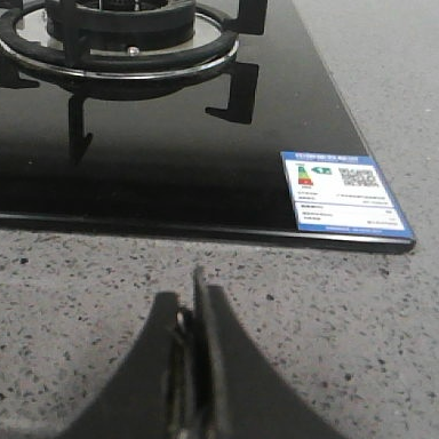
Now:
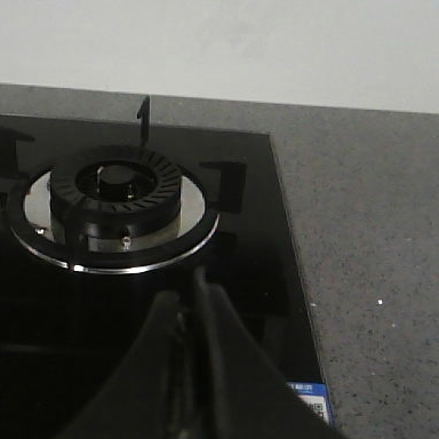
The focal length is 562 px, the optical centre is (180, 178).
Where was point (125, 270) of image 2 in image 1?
[132, 75]
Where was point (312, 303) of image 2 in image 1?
[350, 109]
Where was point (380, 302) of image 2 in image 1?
[428, 110]
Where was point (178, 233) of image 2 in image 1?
[193, 46]
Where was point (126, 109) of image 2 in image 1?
out of view
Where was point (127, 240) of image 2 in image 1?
[134, 50]
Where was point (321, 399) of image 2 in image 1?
[371, 167]
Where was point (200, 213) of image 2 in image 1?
[216, 36]
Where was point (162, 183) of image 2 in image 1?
[174, 2]
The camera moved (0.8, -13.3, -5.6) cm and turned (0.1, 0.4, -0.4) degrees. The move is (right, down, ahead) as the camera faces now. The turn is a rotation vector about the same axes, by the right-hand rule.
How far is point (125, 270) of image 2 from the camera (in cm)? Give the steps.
Match in image 1: (132, 75)
Lens distortion: small
Corrected for the turn = (132, 75) rotated by (-0.1, -0.4, 0.4) degrees = (129, 76)
Disparity in y = 76 − 270 = -194 px
Pixels from centre = 76 − 178 = -102 px
Depth = (focal length × move down − pixels from centre × move ahead) / disparity = (562 × (-13.3) − (-102) × (-5.6)) / (-194) = (-7474.6 − 571.2) / (-194) = -8045.8 / (-194) = 41.5 cm
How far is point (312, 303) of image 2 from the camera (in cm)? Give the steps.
Match in image 1: (350, 109)
Lens distortion: small
Corrected for the turn = (350, 109) rotated by (-0.1, -0.4, 0.4) degrees = (346, 111)
Disparity in y = 111 − 303 = -192 px
Pixels from centre = 111 − 178 = -67 px
Depth = (focal length × move down − pixels from centre × move ahead) / disparity = (562 × (-13.3) − (-67) × (-5.6)) / (-192) = (-7474.6 − 375.2) / (-192) = -7849.8 / (-192) = 40.9 cm
